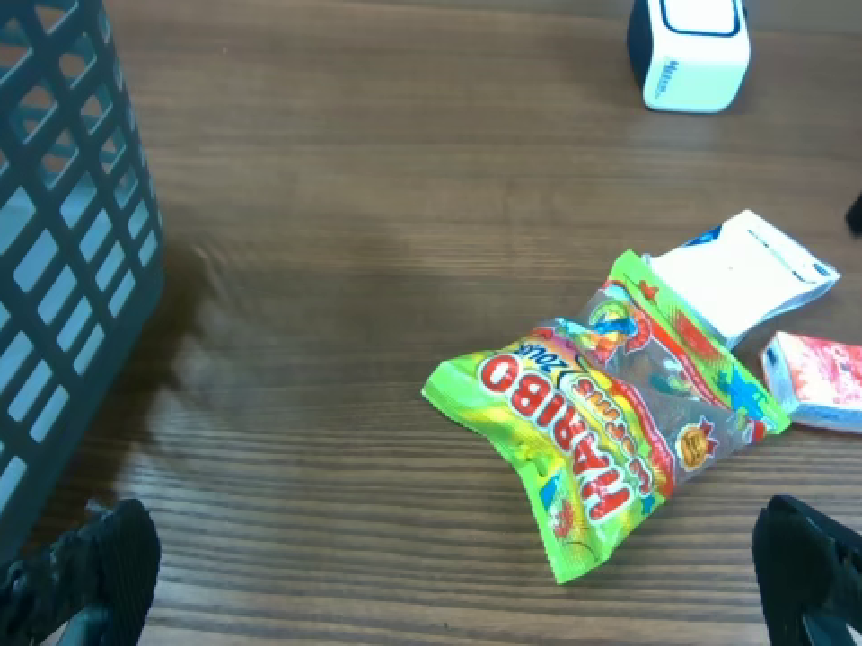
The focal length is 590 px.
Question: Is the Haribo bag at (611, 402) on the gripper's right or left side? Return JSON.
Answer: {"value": "right"}

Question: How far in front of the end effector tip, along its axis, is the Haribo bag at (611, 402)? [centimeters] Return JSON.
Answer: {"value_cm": 17.8}

